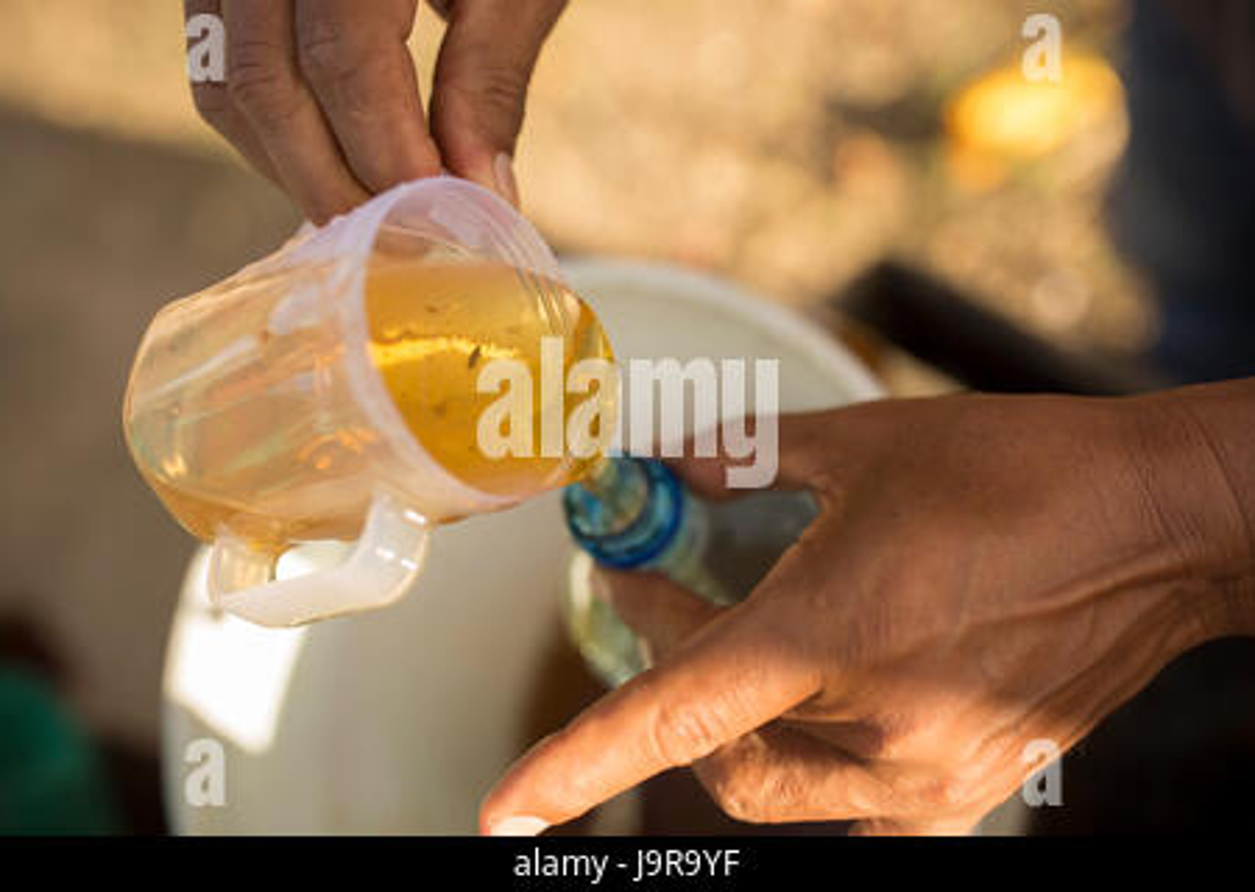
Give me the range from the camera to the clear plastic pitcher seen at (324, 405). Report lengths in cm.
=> 34.8 cm.
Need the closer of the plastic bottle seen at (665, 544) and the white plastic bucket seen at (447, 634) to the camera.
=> The plastic bottle.
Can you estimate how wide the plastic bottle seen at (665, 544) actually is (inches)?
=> 2.1 in.
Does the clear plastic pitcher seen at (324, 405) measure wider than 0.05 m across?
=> Yes.
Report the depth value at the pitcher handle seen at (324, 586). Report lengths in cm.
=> 34.0 cm.
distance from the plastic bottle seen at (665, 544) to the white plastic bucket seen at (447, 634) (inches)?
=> 4.8 in.
